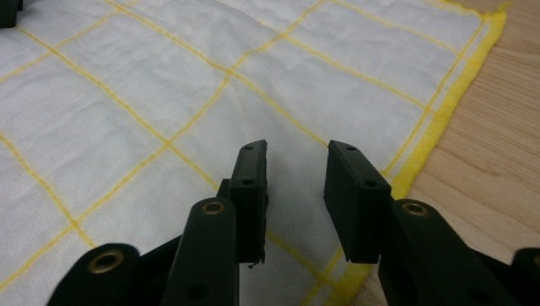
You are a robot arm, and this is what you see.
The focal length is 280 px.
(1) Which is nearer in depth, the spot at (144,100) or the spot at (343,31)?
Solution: spot at (144,100)
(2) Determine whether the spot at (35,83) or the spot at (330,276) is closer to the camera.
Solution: spot at (330,276)
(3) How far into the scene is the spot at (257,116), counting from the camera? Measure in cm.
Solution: 13.0
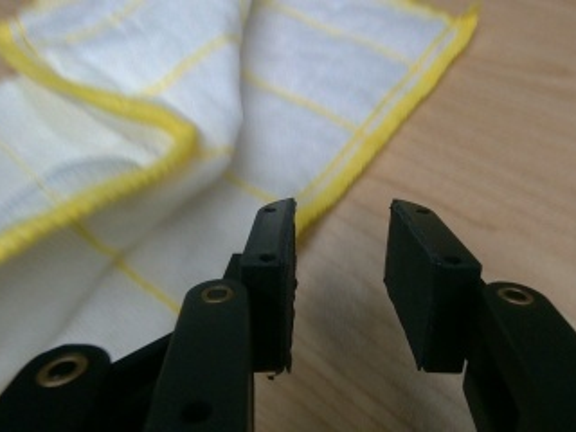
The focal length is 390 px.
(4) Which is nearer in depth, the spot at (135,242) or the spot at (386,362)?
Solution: spot at (386,362)
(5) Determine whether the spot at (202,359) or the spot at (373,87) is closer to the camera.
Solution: spot at (202,359)
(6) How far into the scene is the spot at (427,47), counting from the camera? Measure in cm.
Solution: 17.9
